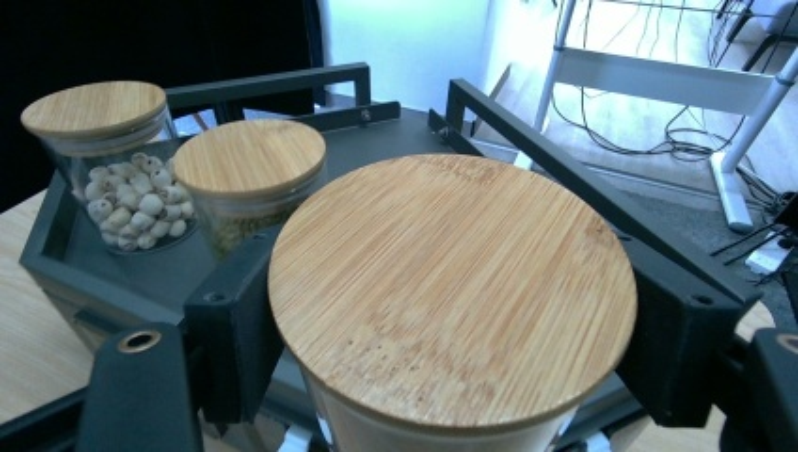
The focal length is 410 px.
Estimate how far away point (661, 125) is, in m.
1.921
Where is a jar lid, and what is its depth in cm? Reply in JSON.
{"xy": [450, 283], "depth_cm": 6.9}
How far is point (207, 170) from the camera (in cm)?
17.2
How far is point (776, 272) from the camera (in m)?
1.238
